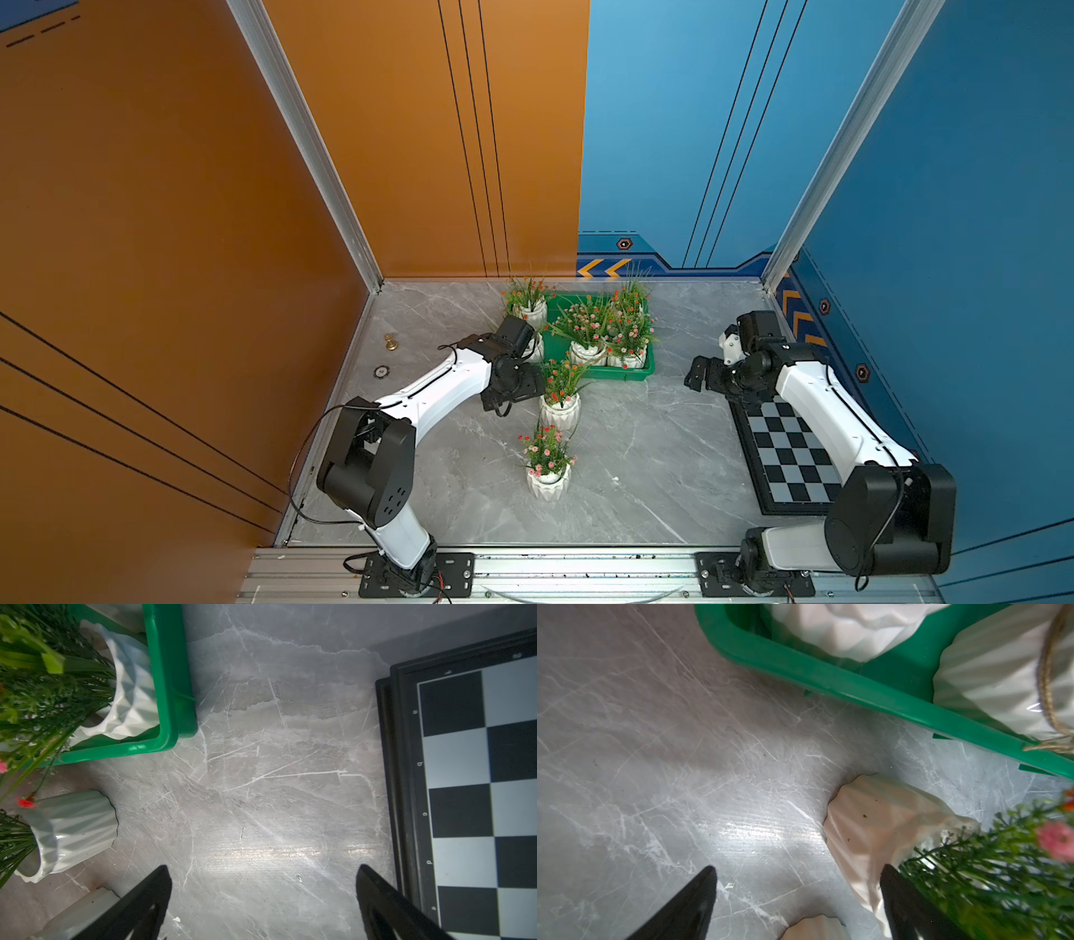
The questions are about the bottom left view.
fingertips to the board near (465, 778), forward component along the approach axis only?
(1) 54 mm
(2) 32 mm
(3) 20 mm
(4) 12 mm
(1)
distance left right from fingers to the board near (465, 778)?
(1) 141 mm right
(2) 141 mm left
(1)
